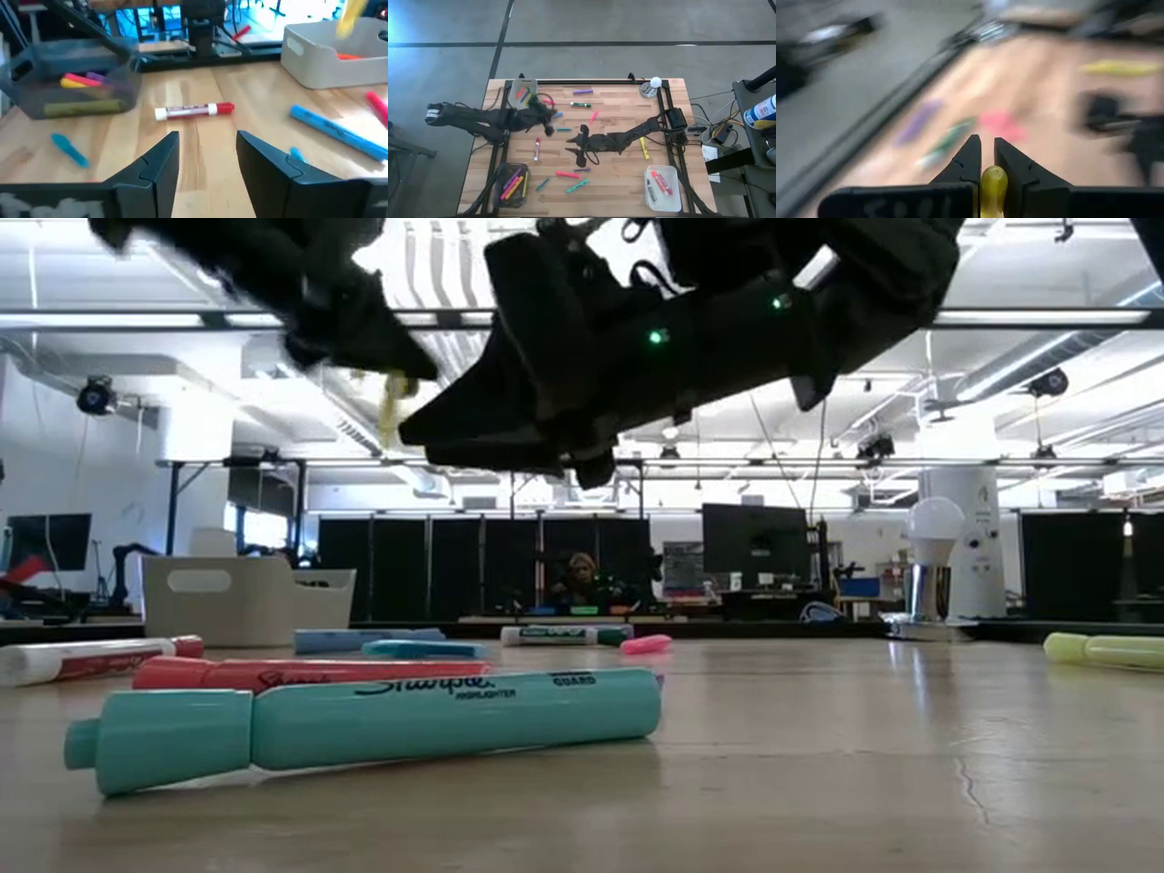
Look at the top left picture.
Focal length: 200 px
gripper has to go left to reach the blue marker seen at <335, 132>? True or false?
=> false
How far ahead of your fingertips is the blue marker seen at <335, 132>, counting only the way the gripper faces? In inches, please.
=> 5.2 in
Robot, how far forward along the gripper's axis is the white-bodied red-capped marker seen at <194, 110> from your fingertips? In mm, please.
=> 182 mm
